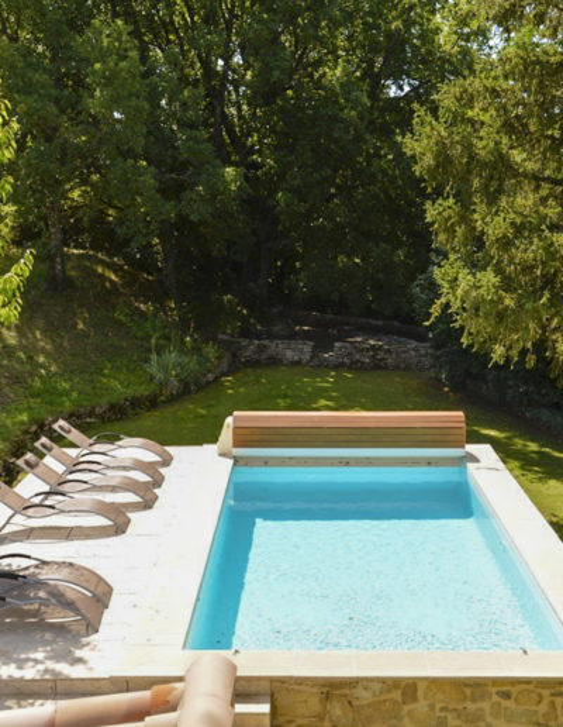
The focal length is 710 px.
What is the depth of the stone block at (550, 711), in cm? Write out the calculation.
Endpoints: (551, 699), (551, 726)
Actual span: about 23.7 cm
Apparent span = 726 - 699 = 27 px
Distance from the camera = focal length * actual span / apparent span = 710 * 23.7 / 27 = 623.2 cm
